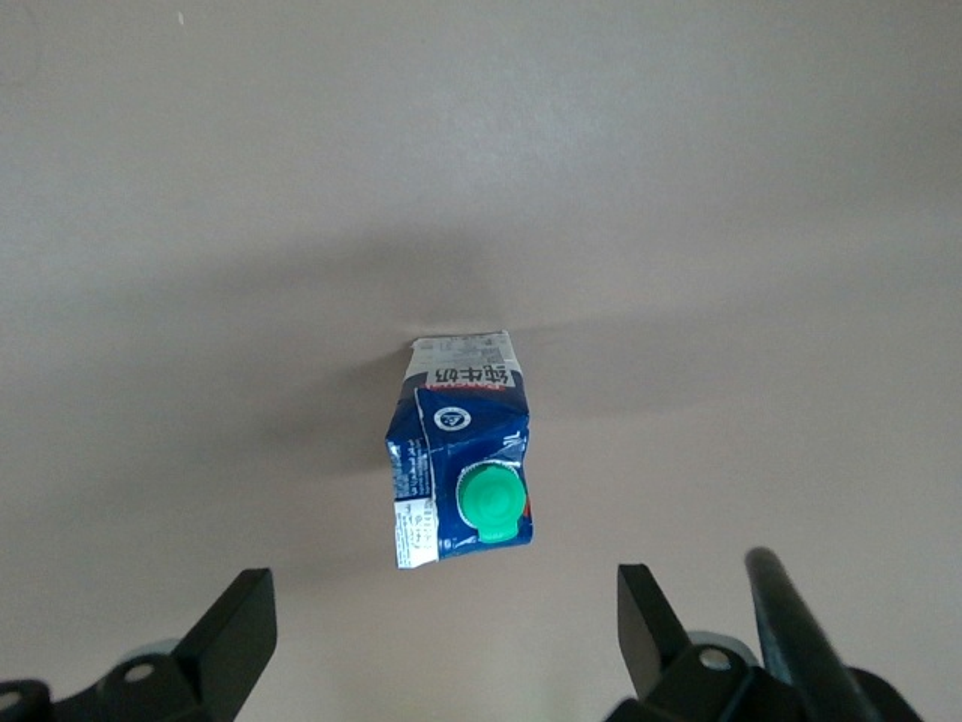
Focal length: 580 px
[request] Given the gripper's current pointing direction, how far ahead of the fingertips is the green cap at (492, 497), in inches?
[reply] 4.1 inches in the pointing direction.
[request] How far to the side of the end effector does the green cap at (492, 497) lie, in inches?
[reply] My estimate is 0.6 inches to the right.
